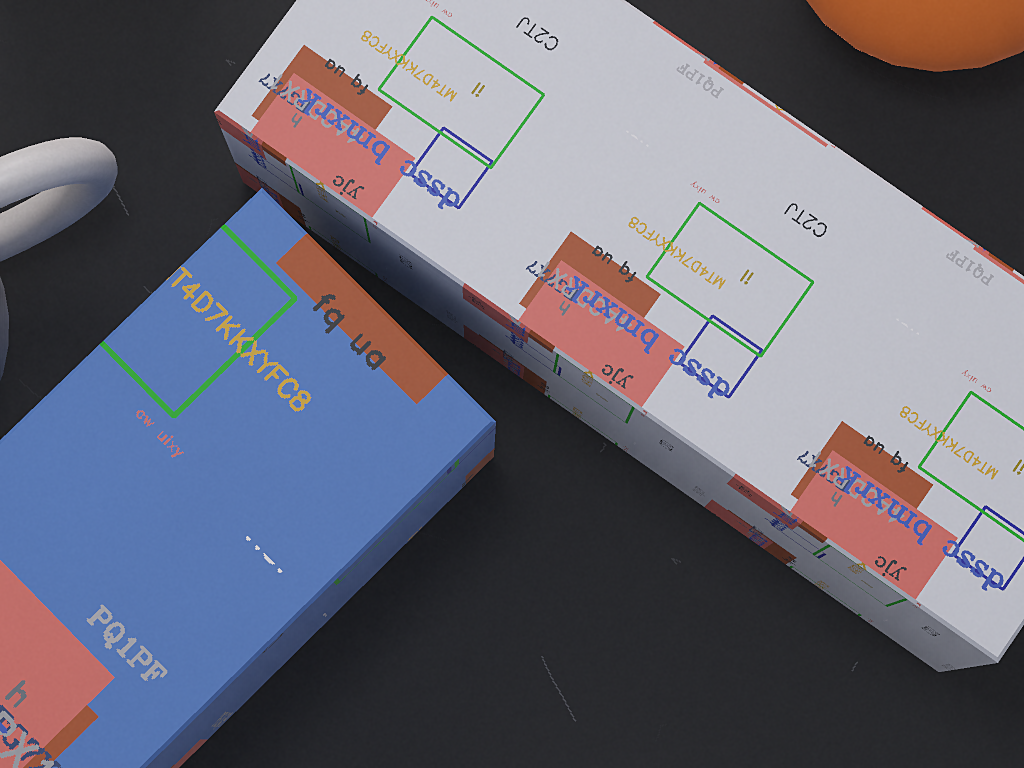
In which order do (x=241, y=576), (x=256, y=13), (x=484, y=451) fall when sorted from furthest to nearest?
(x=256, y=13), (x=484, y=451), (x=241, y=576)

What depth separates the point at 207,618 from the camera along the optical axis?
22.40 inches

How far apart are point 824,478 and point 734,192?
0.204 feet

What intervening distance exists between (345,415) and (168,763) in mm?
90

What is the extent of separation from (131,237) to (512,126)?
11.6cm

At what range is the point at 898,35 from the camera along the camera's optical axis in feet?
2.011

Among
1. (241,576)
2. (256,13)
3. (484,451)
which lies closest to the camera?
(241,576)

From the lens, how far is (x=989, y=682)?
64.1 centimetres

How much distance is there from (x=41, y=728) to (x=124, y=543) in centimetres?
4.1

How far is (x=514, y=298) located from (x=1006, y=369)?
0.102 meters

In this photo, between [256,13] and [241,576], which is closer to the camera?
[241,576]

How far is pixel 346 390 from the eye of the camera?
575mm

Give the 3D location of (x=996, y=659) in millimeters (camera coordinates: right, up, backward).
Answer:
(99, -56, -567)

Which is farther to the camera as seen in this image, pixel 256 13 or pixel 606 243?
pixel 256 13

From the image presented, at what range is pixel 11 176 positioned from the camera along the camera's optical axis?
58.4cm

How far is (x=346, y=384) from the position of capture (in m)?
0.575

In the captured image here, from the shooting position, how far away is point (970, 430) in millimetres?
573

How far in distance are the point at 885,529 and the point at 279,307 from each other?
0.436 feet

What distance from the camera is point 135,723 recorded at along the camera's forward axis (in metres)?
0.566

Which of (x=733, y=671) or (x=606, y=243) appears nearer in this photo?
(x=606, y=243)

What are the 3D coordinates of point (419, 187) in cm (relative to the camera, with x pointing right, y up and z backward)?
(-1.9, 4.1, -57.8)

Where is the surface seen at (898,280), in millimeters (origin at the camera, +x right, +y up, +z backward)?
(80, 21, -577)

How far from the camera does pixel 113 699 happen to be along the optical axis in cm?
56.7
